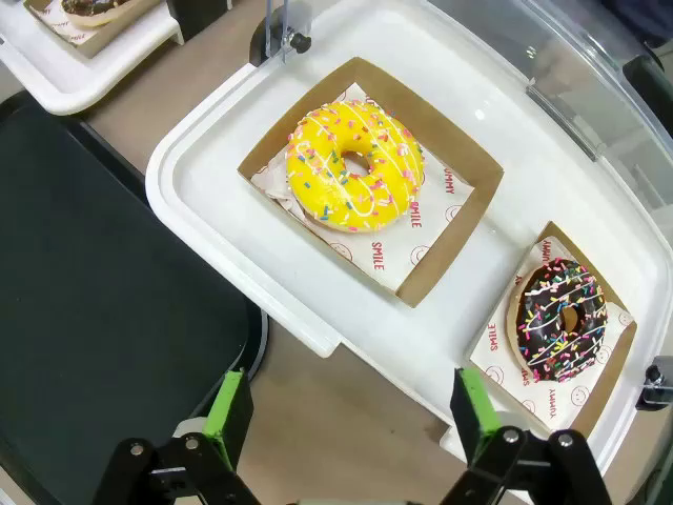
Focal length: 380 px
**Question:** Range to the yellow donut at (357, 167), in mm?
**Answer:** around 257 mm

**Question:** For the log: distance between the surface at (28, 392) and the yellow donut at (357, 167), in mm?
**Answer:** around 307 mm

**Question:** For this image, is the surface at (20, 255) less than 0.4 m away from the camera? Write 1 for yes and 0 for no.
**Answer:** 1

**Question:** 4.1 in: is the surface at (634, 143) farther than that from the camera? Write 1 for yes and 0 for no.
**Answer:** 1

